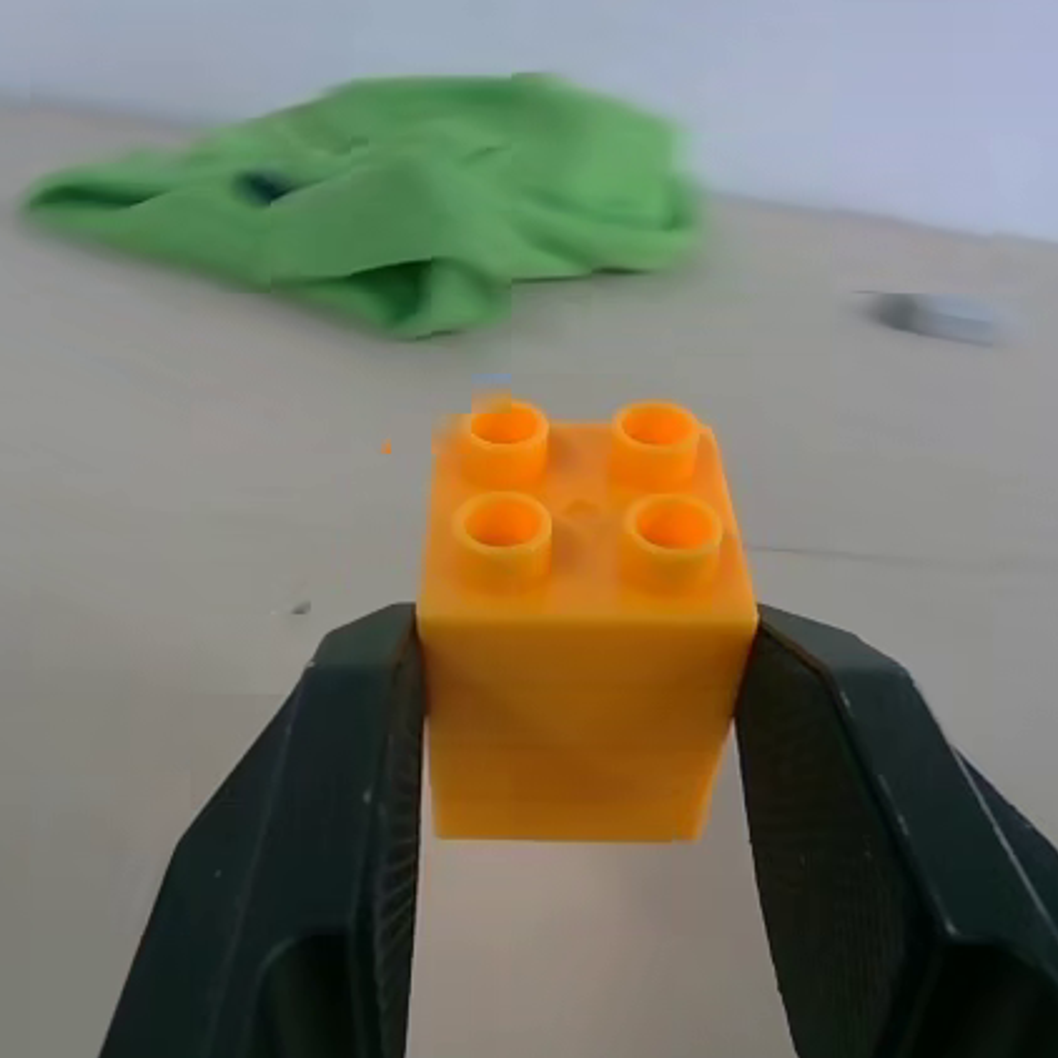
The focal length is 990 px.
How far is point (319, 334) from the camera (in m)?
0.330
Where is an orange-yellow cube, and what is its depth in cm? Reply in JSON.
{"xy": [582, 610], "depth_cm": 8.8}
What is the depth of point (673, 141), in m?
0.471
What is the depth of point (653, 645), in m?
0.089
